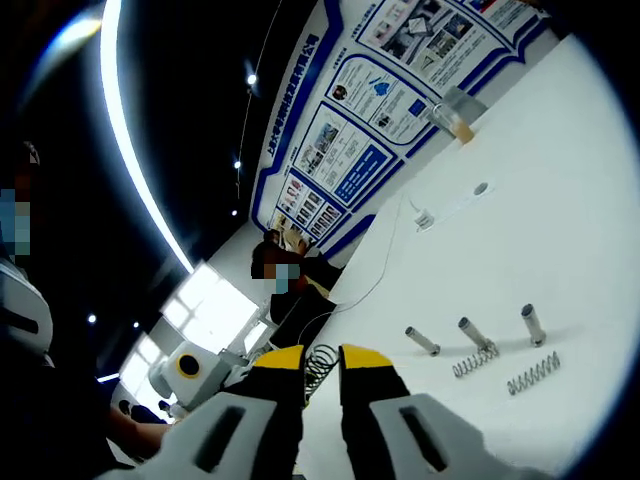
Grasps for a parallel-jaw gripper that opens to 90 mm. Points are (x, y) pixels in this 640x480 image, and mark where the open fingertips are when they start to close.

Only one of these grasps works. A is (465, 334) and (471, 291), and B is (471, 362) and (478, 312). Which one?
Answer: B

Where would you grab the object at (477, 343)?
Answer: [[464, 348], [487, 323]]

